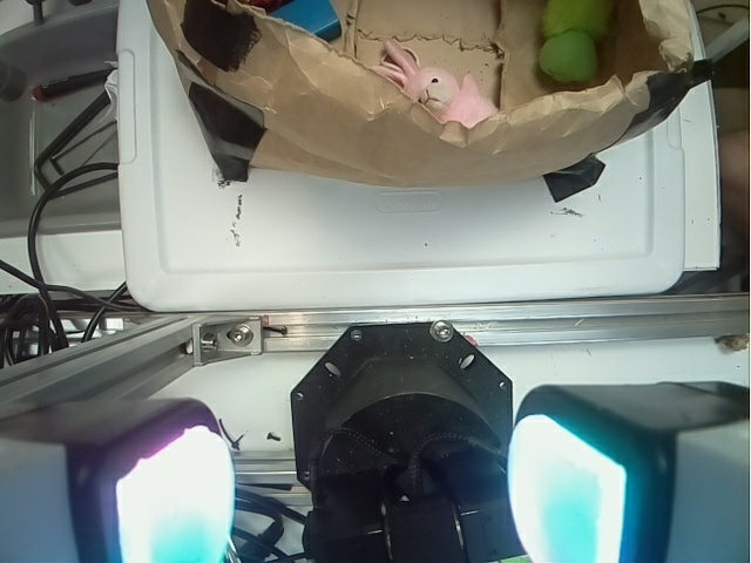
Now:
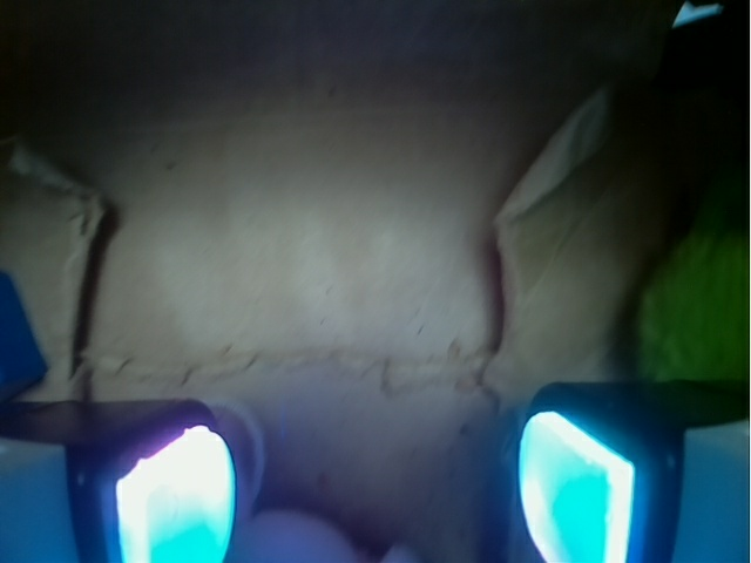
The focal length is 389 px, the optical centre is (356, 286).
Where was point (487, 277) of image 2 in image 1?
[494, 17]
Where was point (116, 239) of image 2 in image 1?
out of view
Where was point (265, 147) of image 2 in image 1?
out of view
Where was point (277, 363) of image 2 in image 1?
[425, 36]
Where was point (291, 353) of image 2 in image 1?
[429, 34]
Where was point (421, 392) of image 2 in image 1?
[471, 49]
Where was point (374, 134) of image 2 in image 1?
out of view
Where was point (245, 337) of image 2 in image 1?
[415, 28]
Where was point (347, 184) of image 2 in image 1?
out of view
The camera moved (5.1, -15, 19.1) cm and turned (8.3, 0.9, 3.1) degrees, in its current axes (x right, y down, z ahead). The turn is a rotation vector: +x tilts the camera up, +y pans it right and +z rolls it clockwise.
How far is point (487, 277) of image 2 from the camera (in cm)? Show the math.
Match in image 1: (494, 17)
Lens distortion: too large to triangulate
Depth by eye ≈ 9.0 cm
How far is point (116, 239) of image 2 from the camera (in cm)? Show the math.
Match in image 1: out of view, so can't triangulate
Depth by eye ≈ 8.8 cm
